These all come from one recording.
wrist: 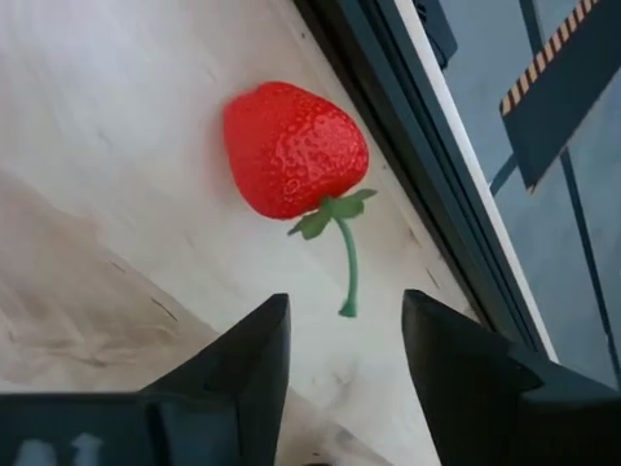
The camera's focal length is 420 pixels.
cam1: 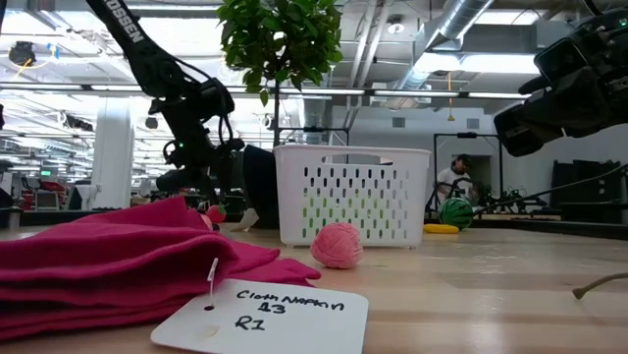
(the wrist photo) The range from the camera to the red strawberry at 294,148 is 112 mm.
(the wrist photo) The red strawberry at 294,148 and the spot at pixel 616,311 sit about 3118 mm from each other.
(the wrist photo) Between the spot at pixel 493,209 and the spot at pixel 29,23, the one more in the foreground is the spot at pixel 29,23.
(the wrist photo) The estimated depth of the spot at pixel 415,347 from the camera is 95 mm.
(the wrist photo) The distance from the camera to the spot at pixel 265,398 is 74 mm.
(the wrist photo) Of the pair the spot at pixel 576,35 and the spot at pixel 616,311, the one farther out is the spot at pixel 616,311.
